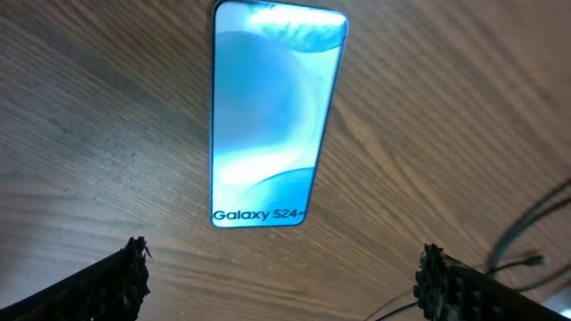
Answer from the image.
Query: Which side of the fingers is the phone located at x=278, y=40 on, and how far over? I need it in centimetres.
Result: 0.4 cm to the left
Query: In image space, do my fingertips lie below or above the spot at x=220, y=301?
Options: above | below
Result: above
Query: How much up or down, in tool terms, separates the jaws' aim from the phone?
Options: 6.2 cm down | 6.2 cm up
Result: 6.2 cm up
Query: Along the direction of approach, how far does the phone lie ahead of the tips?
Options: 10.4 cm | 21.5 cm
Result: 10.4 cm
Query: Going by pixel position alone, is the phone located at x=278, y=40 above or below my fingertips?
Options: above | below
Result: above
